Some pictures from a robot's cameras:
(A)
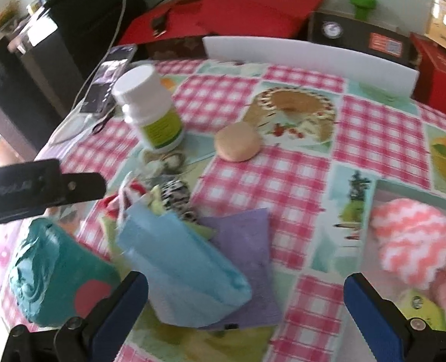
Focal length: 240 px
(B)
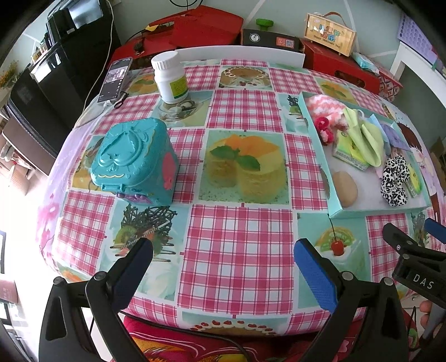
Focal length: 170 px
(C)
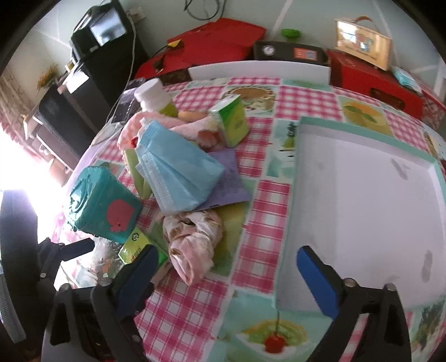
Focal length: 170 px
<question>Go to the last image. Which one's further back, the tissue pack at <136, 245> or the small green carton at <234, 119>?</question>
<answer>The small green carton.</answer>
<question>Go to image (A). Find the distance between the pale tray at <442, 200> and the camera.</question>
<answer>14.3 centimetres.</answer>
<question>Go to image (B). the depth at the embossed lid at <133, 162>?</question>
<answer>13.2 centimetres.</answer>
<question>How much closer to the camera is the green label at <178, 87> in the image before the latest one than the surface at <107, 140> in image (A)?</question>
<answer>6.4 centimetres.</answer>
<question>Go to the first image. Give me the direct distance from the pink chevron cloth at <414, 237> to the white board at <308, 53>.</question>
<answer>33.0 centimetres.</answer>
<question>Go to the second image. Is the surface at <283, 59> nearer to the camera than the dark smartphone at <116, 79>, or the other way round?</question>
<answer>The dark smartphone at <116, 79>.</answer>
